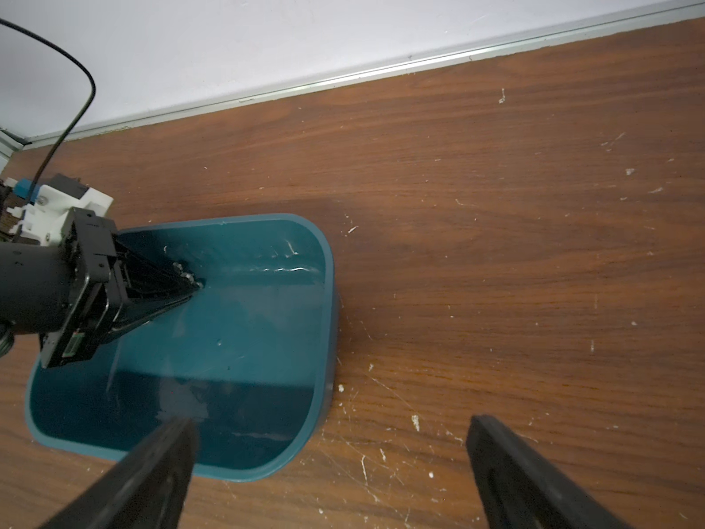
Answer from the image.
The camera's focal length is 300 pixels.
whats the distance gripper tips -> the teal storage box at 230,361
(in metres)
0.190 metres

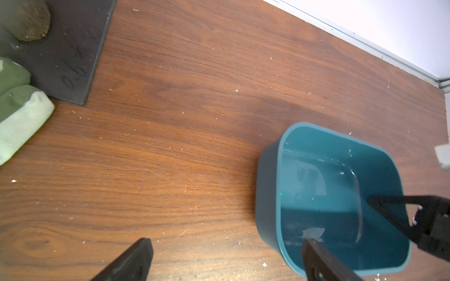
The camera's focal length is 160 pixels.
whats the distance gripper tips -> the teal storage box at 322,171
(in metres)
0.264 metres

